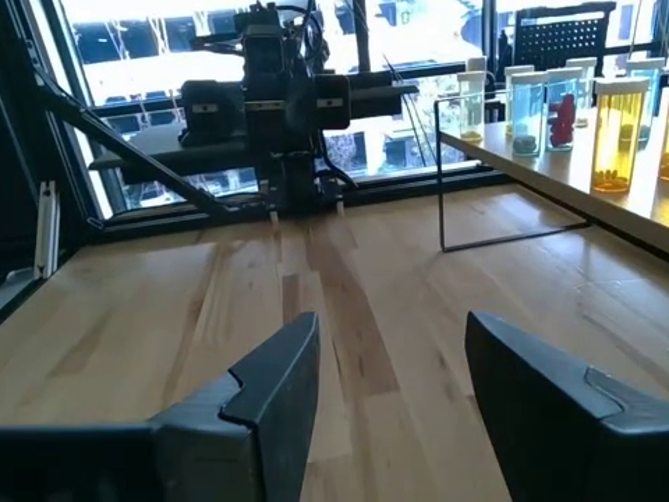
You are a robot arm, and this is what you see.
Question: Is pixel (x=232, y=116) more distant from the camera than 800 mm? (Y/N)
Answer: N

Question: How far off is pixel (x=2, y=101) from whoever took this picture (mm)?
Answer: Around 628 mm.

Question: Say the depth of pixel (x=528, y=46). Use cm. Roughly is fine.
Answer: Approximately 217 cm.

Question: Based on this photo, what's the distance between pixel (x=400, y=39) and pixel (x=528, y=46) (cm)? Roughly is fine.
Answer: I get 149 cm.

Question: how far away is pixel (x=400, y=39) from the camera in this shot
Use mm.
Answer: The camera is 3453 mm from pixel (x=400, y=39).

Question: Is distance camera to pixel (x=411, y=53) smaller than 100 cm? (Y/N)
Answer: N

